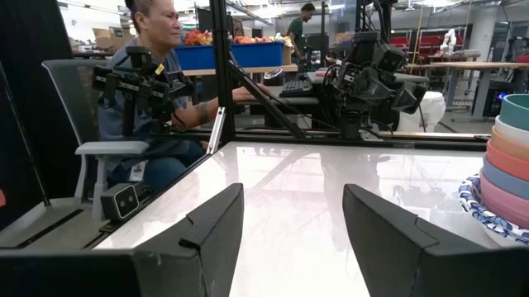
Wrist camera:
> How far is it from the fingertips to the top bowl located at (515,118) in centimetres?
About 32.3 cm
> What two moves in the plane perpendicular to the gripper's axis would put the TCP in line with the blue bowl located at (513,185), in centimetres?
Right 26.8 cm, then down 8.8 cm
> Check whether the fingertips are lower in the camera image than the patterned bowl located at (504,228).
No
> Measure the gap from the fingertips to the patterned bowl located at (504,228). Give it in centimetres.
About 33.7 cm
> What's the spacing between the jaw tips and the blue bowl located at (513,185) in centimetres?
About 33.1 cm
